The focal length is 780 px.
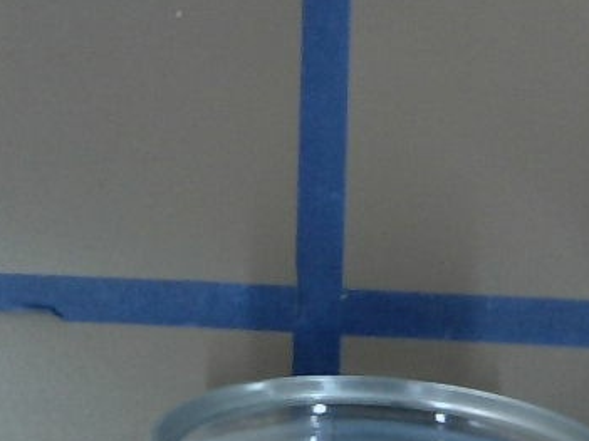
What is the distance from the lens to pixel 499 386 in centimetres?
16.7

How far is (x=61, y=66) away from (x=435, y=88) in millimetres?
80

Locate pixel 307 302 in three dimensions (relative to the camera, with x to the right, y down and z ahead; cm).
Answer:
(0.3, 1.8, 16.8)

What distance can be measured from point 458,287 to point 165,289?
0.063m

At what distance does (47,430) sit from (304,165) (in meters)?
0.082

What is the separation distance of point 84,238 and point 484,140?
0.289 ft

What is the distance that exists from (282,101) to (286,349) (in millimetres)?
53

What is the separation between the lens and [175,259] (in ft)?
0.554

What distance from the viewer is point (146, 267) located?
0.169 meters

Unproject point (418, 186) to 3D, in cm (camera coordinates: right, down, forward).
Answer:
(2.6, -0.7, 16.5)

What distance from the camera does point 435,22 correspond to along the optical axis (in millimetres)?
163

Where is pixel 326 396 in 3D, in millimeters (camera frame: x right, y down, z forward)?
(7, 37, 164)

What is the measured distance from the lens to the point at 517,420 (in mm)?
162

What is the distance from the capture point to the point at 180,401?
0.559 ft

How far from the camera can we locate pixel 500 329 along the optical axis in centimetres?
16.6

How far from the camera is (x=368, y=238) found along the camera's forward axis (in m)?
0.166

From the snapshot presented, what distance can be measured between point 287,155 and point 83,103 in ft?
0.150

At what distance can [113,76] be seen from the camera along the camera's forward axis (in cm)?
16.7
